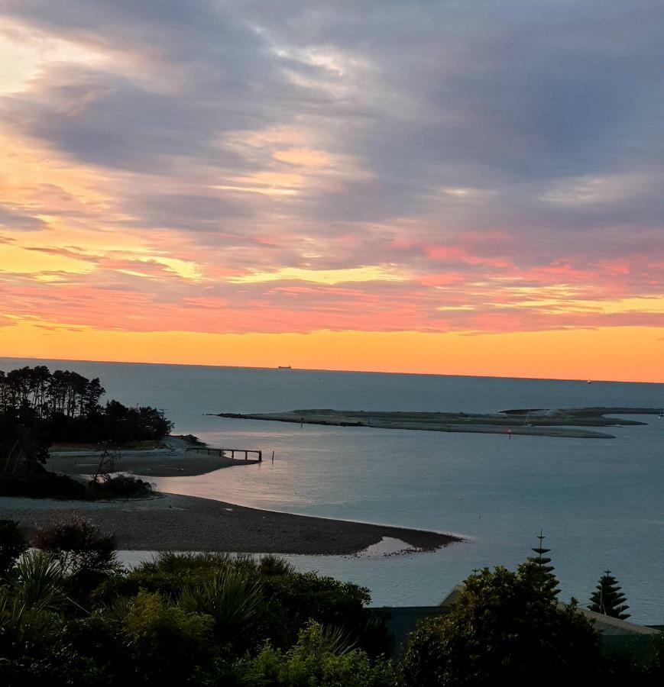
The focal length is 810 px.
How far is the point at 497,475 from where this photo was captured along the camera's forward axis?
77.2 m

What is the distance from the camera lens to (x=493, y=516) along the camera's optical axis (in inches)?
2125

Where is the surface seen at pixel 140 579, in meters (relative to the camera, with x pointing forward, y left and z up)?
(16.84, 3.99, -4.92)

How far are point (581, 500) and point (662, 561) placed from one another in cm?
2125

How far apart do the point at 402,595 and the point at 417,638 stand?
21.6 metres

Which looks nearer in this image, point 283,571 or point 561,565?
point 283,571

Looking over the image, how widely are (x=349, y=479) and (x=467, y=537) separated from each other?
2547cm

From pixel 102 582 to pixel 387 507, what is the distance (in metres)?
38.8

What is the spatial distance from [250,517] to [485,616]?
3820cm

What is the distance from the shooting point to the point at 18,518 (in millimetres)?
43000

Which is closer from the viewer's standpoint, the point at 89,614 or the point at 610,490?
the point at 89,614

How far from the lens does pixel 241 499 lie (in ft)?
185

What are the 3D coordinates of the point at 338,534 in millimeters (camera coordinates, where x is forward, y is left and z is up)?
(43531, -370, -10286)

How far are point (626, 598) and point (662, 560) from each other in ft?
33.9

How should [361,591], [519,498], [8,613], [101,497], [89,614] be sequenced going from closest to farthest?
[8,613], [89,614], [361,591], [101,497], [519,498]

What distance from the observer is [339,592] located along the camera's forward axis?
16.8 metres

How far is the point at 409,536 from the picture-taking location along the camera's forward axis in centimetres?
4475

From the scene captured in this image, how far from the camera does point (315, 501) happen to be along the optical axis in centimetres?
5684

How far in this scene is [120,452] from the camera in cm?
7856

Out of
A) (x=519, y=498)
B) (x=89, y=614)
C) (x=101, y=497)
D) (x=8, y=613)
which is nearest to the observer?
(x=8, y=613)

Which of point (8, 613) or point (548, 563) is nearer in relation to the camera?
point (8, 613)

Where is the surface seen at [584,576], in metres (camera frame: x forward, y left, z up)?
(36.88, -11.51, -10.63)

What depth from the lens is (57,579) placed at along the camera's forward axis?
16.6m
